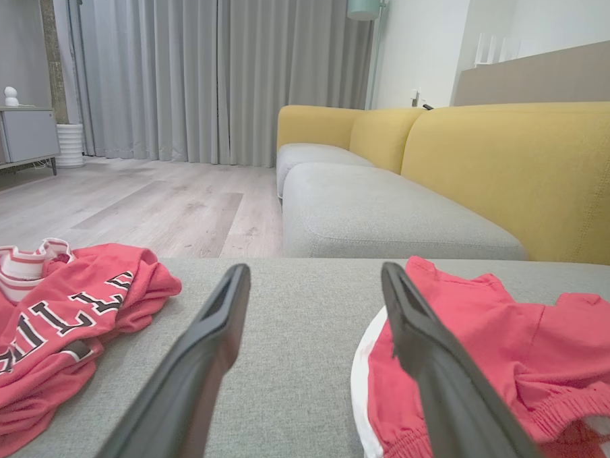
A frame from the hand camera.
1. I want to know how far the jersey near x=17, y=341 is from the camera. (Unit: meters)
0.24 metres
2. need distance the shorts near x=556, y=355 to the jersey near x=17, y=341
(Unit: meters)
0.40 metres
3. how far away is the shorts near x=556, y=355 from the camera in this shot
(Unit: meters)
0.22 metres
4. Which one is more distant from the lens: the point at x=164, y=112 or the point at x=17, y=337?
the point at x=164, y=112
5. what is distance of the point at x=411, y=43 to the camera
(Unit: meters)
2.47 metres
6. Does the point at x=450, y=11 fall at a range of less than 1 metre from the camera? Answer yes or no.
no
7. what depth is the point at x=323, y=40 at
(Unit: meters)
3.49 metres
